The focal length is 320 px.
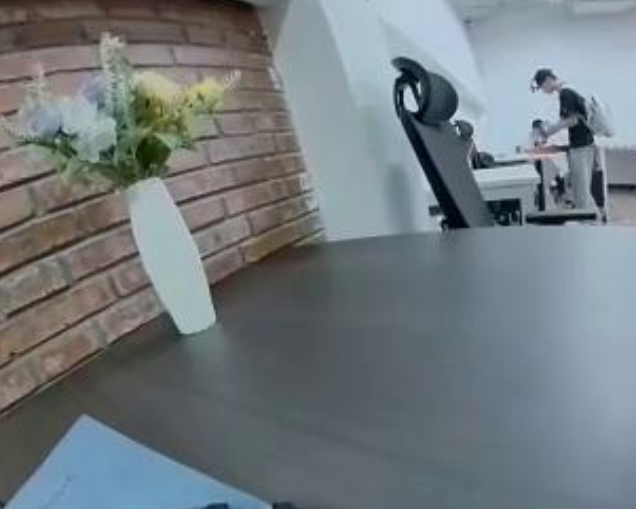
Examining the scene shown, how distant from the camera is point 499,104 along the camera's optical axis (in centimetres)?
381.1

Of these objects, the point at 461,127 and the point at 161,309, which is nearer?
the point at 161,309

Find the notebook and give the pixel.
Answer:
(85, 488)

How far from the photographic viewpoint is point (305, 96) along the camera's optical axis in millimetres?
915

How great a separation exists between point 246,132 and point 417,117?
40.6 centimetres

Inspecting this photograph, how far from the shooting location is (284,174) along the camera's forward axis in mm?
894

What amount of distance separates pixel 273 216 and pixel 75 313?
53.3cm

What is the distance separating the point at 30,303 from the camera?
1.141ft

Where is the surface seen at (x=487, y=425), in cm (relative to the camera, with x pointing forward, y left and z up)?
(16.3, -10.3, -9.1)

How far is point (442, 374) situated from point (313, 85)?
872 millimetres

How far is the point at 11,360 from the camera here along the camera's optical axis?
306 mm

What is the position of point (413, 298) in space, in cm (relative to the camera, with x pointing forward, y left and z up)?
(35.7, -10.5, -4.6)

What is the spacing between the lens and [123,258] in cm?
48.9

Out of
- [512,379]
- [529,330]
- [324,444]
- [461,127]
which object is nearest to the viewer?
[324,444]

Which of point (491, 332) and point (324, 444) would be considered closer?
point (324, 444)

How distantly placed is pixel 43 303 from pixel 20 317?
0.042m

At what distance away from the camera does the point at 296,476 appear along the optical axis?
149 millimetres

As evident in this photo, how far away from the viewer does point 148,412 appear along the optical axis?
23.4 centimetres
